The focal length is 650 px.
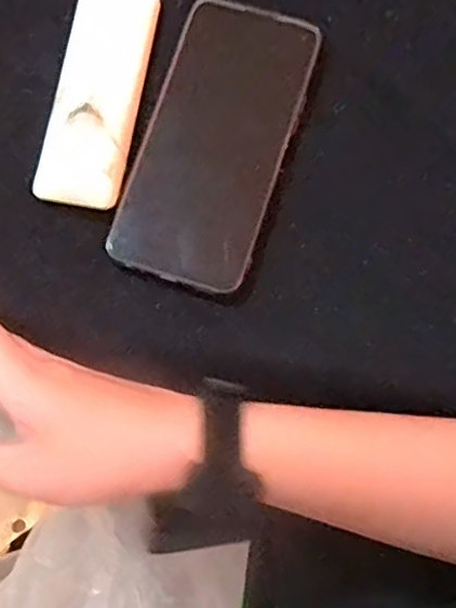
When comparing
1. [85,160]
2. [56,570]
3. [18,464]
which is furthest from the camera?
[56,570]

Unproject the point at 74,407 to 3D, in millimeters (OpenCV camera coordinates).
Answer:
(-72, 48, 295)

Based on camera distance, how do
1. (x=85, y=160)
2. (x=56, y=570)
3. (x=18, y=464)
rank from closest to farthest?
(x=18, y=464) < (x=85, y=160) < (x=56, y=570)

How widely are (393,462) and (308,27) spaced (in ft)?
0.81

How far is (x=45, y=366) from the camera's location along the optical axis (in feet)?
1.01

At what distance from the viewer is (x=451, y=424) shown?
323 mm

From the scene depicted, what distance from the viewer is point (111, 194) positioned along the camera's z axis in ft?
1.17

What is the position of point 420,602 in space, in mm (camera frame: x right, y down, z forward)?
(140, 217, 460)

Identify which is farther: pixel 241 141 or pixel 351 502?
pixel 241 141

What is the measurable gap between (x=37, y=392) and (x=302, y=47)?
0.24 meters

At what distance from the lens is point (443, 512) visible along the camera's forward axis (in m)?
0.31

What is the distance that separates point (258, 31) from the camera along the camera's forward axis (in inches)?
15.29

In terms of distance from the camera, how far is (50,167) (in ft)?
1.17

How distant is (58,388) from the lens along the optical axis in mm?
300

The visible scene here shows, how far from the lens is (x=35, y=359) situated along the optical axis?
31.0 centimetres

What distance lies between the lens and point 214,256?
35.6 centimetres

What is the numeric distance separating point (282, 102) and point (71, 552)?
1.439 ft

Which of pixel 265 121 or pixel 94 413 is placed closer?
pixel 94 413

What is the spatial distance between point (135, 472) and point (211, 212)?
0.15 m

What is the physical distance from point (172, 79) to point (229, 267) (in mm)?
113

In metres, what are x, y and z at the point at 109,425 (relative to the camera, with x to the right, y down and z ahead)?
(-0.055, 0.056, 0.292)

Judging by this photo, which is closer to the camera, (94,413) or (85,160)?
(94,413)

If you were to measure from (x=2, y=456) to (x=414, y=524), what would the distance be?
0.665 ft
